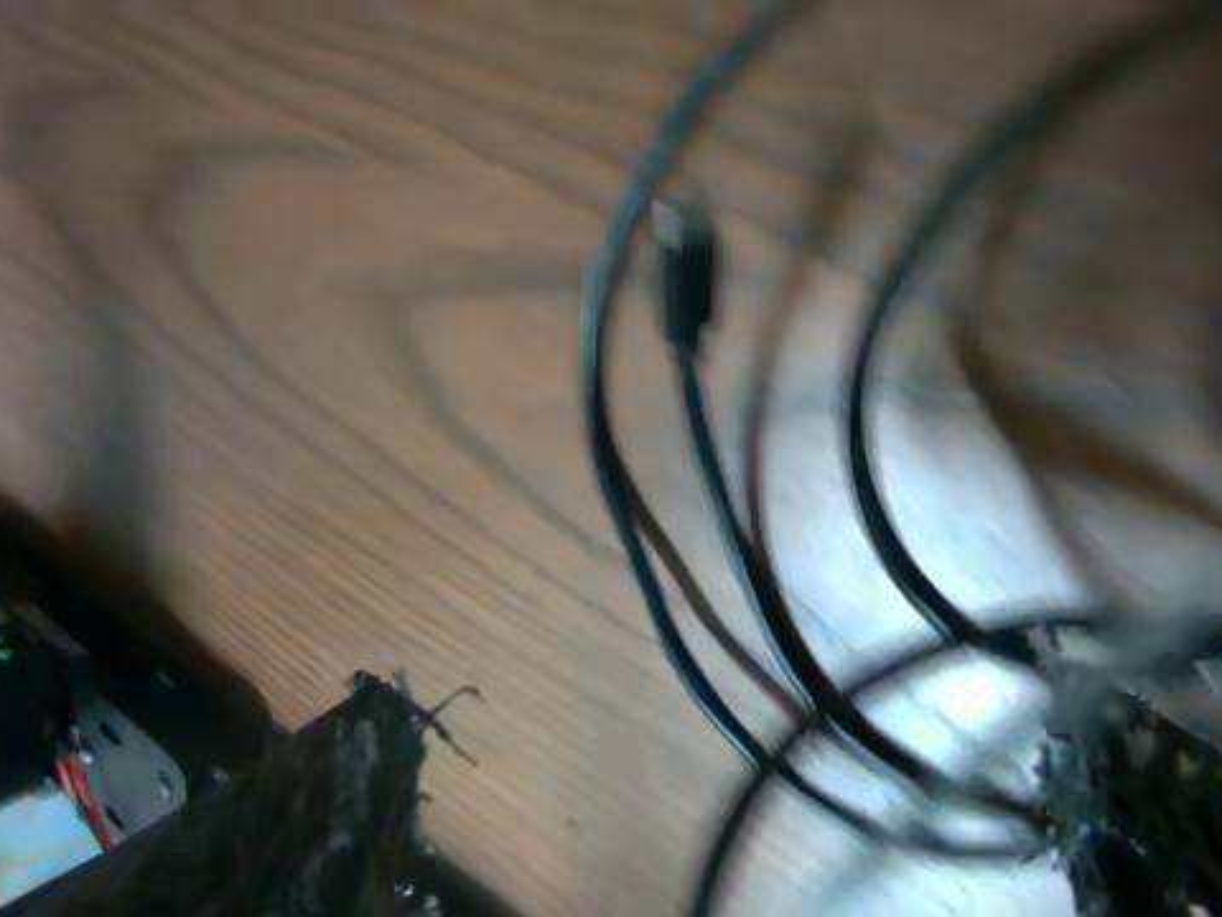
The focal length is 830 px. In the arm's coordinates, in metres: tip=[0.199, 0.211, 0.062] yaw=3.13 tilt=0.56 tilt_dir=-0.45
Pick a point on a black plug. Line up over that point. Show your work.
Black plug: pixel (683, 230)
Spot straight below the gripper: (906, 568)
Error right in the image ≈ -0.049 m
Error up in the image ≈ 0.064 m
Image right, in the arm's axes = (cos(yaw), sin(yaw)) = (cos(3.13), sin(3.13)) = (-1.000, 0.012)
Image up, in the arm's axes = (-sin(yaw), cos(yaw)) = (-0.012, -1.000)
Move = error right × image right + error up × image up = -0.049 × (-1.000, 0.012) + 0.064 × (-0.012, -1.000) = (0.048, -0.065) m
New position = tip + move = (0.199, 0.211) + (0.048, -0.065) = (0.247, 0.146) m
Length of the move = √(0.048² + (-0.065)²) = 0.081 m
Lined up to begin with (within 0.02 m)? 0.081 ≥ 0.02, so no
